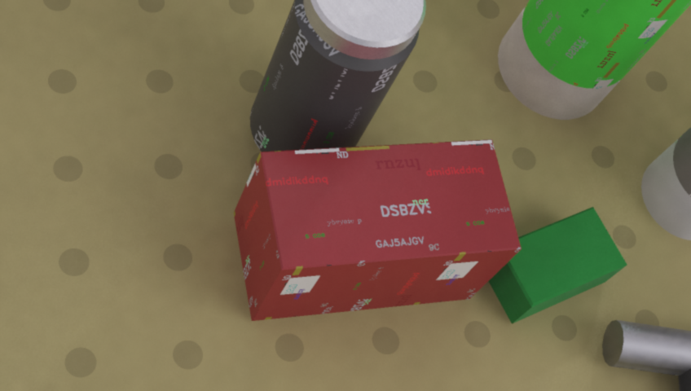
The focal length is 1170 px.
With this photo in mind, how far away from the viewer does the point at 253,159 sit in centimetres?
67.6

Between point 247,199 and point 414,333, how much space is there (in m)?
0.12

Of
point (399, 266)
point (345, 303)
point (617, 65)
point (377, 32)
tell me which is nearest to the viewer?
point (377, 32)

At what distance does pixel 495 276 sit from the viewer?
2.206 ft

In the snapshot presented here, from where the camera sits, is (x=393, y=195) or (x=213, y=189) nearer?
(x=393, y=195)

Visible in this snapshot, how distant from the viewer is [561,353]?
67.6 centimetres

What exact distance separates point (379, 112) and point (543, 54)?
0.346 ft

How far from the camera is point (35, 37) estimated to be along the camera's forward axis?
2.206 feet

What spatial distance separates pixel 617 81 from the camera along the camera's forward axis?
28.22 inches

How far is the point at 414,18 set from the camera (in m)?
0.57

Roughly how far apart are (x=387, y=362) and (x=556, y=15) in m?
0.22

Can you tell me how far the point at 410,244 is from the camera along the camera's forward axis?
59.1cm

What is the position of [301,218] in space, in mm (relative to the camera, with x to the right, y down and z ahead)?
(-22, 12, 581)

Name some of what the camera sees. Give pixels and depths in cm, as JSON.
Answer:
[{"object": "box", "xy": [371, 227], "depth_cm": 58.9}]

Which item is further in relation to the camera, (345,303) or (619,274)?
(619,274)

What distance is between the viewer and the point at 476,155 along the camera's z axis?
2.048 feet

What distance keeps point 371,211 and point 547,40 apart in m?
0.18

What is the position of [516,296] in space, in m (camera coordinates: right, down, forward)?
(0.097, 0.057, 0.659)
